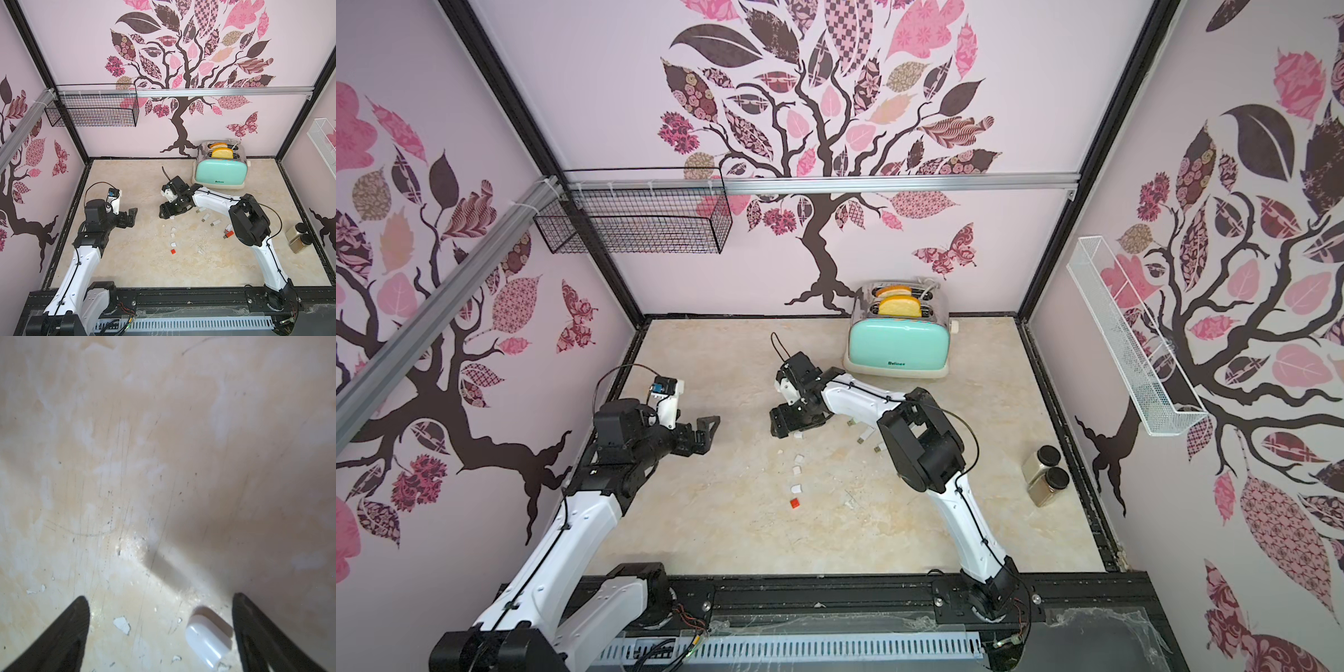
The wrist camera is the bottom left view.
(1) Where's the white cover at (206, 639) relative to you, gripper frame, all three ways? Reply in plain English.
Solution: 25 millimeters to the right, 21 millimeters down and 3 millimeters back in the gripper frame.
